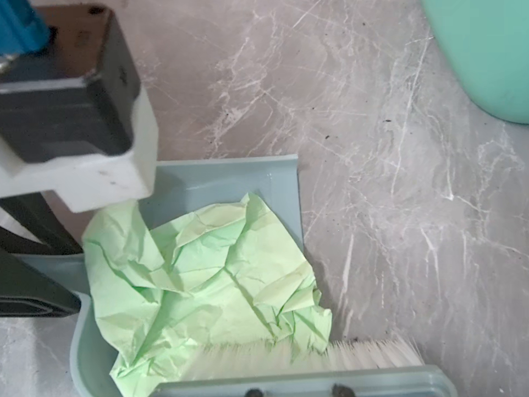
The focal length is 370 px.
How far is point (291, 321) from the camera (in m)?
0.188
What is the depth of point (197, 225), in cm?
20.5
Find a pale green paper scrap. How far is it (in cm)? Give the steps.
Location: (210, 278)
Edges: (95, 317), (299, 249)
Apparent size = sqrt((299 - 95)**2 + (317 - 249)**2) = 215 px
Real size ~ 10.5 cm
Distance from the camera = focal length * real size / apparent size = 370 * 10.5 / 215 = 18.1 cm
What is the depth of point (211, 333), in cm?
18.6
